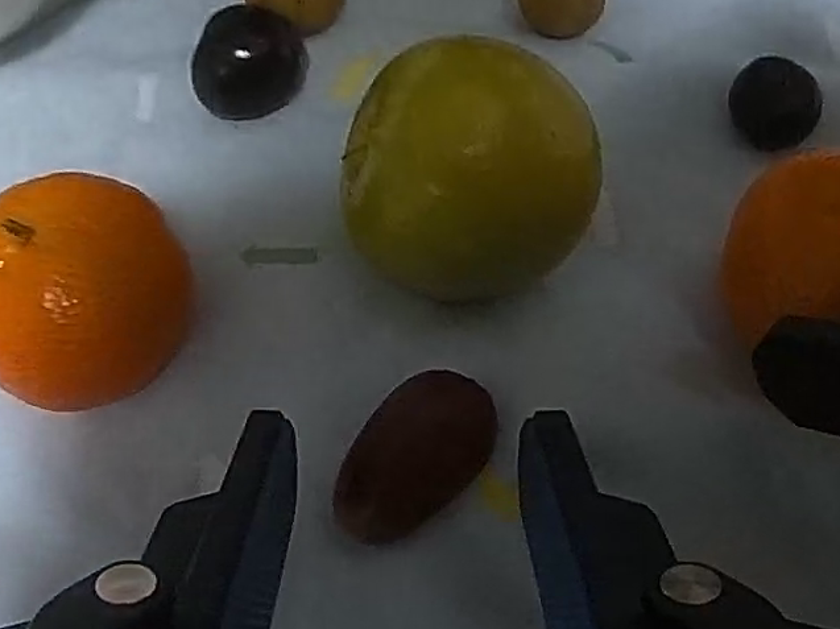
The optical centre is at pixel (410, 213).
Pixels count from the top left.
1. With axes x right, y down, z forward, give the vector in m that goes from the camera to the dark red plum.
(0.001, 0.038, 0.120)
